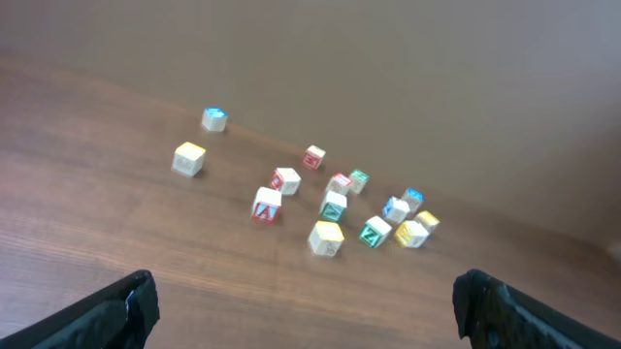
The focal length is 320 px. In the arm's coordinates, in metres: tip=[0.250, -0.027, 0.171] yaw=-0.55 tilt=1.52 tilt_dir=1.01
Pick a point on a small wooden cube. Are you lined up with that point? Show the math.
Small wooden cube: pixel (188, 159)
Going straight down, the gripper lands: below the image
Gap right in the image ≈ -0.108 m
Gap up in the image ≈ 0.295 m
Image right, in the arm's axes = (cos(yaw), sin(yaw)) = (cos(-0.55), sin(-0.55)) = (0.853, -0.523)
Image up, in the arm's axes = (-sin(yaw), cos(yaw)) = (0.523, 0.853)
Move = gap right × image right + gap up × image up = -0.108 × (0.853, -0.523) + 0.295 × (0.523, 0.853) = (0.062, 0.308) m
Target = tip + move = (0.250, -0.027) + (0.062, 0.308) = (0.312, 0.281) m
Length of the move = √(0.062² + 0.308²) = 0.314 m
Lined up (within 0.02 m)? 0.314 ≥ 0.02, so no
